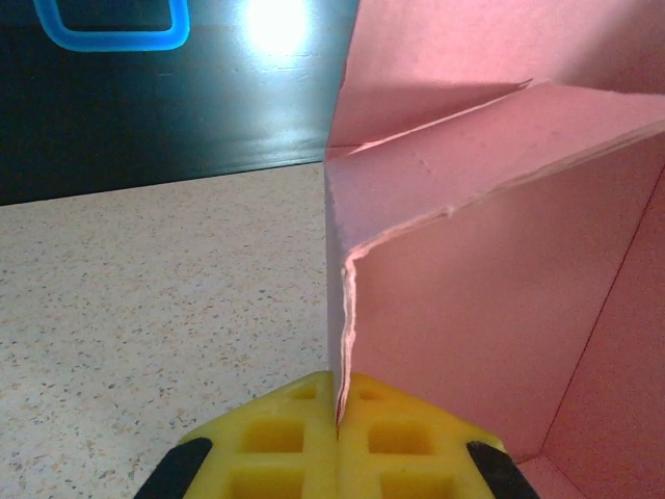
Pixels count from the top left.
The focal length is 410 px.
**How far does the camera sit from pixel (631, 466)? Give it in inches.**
~5.3 in.

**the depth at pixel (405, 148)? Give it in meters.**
~0.077 m.

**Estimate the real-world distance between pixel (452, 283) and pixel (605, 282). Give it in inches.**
~2.1 in.

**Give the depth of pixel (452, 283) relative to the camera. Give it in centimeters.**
~11.5 cm.

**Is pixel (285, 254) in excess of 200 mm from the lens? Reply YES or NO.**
YES.

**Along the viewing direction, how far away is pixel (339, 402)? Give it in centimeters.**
~6.8 cm.

